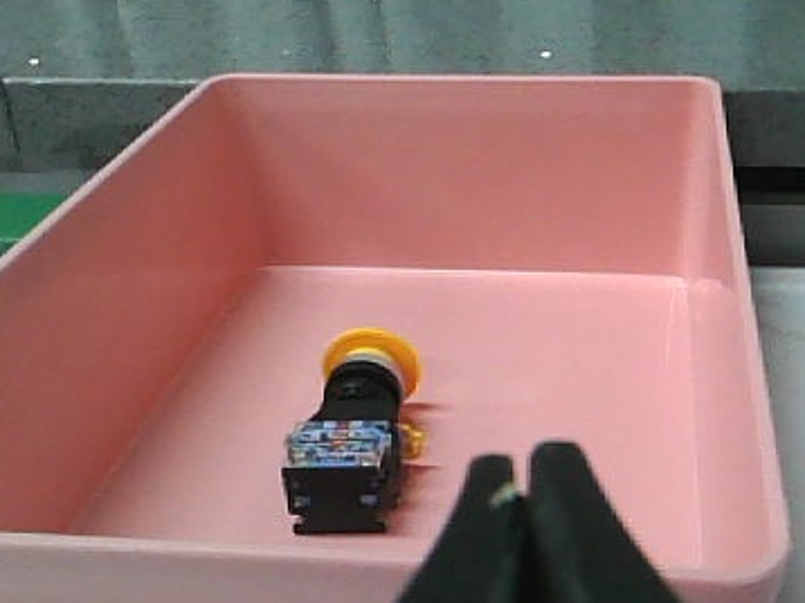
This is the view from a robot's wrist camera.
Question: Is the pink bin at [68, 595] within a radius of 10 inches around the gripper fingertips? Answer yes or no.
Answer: Yes.

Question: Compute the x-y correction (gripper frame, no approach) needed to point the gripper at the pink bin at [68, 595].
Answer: Left 3.9 inches; down 3.4 inches.

